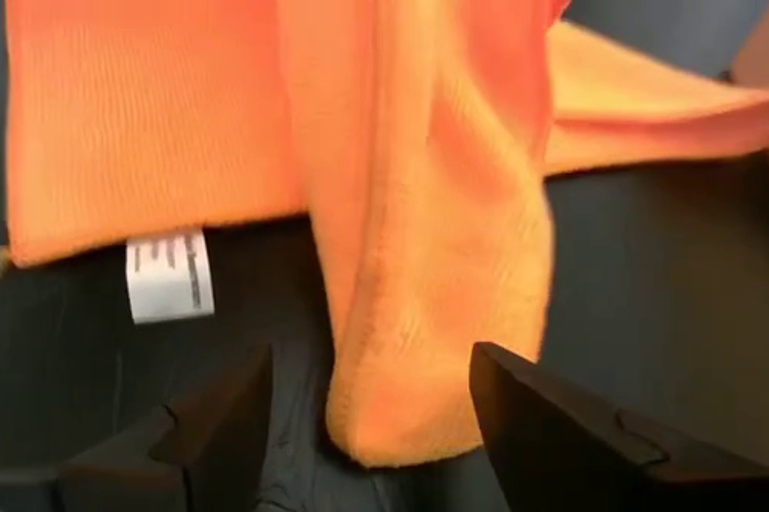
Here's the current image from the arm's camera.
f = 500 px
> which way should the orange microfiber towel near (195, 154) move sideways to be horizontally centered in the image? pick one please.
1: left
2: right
2
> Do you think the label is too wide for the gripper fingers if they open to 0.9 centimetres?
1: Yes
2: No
1
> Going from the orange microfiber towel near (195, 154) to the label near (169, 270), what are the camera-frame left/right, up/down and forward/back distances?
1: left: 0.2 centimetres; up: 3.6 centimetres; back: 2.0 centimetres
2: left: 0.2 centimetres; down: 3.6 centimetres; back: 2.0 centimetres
2
